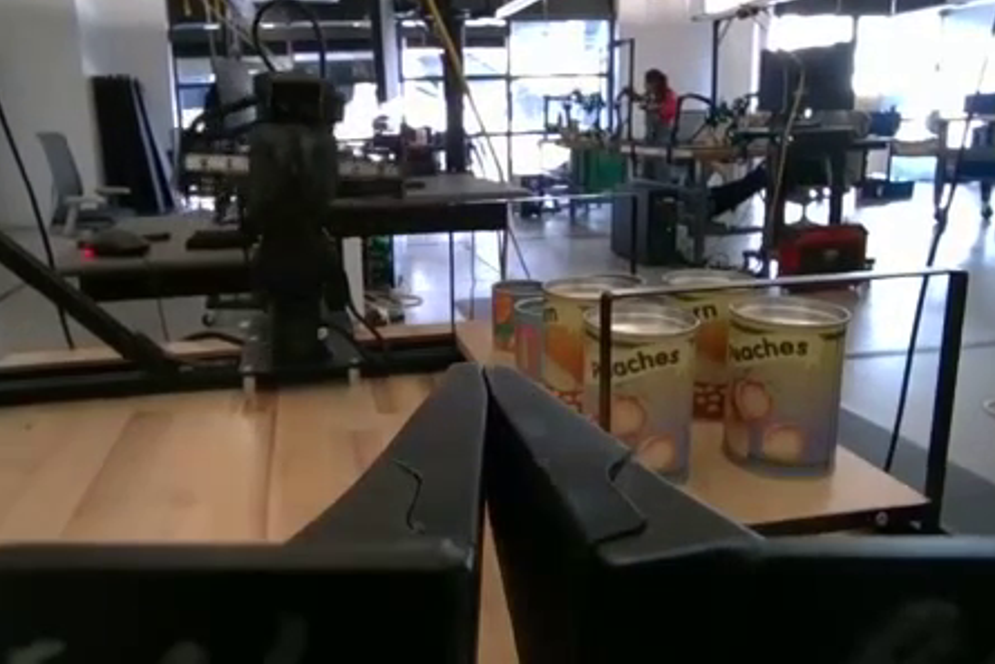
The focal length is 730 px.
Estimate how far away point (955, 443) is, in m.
2.38
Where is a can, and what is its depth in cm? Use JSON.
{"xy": [785, 327], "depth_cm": 42.7}
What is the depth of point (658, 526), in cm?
6.1
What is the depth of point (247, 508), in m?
0.52
